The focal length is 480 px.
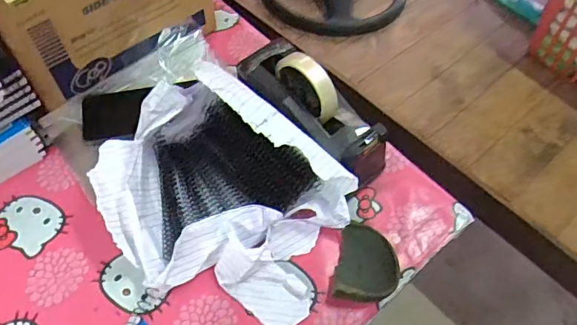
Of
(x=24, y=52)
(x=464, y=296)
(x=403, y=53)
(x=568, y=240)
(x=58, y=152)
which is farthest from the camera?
(x=464, y=296)

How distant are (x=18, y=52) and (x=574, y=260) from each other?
99.6 centimetres

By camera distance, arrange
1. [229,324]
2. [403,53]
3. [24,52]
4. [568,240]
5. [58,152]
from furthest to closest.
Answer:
[403,53]
[568,240]
[58,152]
[24,52]
[229,324]

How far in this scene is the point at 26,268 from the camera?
541 mm

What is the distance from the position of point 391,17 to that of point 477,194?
0.50m

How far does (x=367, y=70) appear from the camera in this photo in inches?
44.76

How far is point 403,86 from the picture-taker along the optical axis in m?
1.09

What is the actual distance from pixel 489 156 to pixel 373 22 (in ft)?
1.45

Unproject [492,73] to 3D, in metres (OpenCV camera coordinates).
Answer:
(0.478, -0.208, 1.130)

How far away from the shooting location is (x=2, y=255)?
1.795 ft

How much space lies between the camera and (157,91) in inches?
20.81

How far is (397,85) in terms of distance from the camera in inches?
43.23

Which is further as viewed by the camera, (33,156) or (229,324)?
(33,156)

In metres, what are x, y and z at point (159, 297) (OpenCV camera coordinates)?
(-0.141, 0.147, 0.524)

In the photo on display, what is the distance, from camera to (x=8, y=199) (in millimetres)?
588

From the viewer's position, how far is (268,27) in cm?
127.0

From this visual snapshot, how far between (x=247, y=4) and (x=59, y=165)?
0.82 metres

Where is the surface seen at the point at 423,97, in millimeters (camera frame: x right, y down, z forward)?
(298, -143, 1059)

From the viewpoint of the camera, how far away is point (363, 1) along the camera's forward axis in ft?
4.20

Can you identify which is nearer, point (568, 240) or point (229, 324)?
point (229, 324)

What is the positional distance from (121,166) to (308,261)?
0.24m

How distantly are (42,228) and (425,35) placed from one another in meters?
1.01

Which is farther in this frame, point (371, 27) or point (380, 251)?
point (371, 27)
